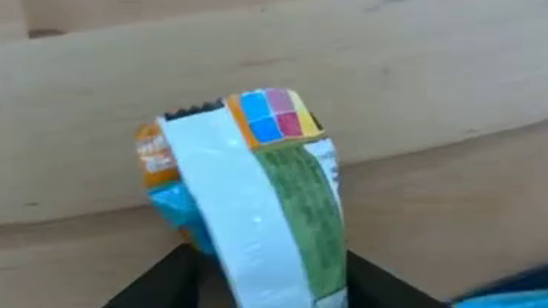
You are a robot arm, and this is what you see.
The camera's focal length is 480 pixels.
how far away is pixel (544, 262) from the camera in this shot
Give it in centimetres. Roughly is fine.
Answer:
12 cm
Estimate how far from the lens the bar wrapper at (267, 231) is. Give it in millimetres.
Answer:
85 mm
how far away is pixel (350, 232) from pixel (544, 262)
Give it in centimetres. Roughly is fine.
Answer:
5 cm
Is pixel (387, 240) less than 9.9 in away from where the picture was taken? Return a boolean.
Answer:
true
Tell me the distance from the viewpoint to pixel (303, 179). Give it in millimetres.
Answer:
89 mm
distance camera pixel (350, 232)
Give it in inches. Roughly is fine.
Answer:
4 in
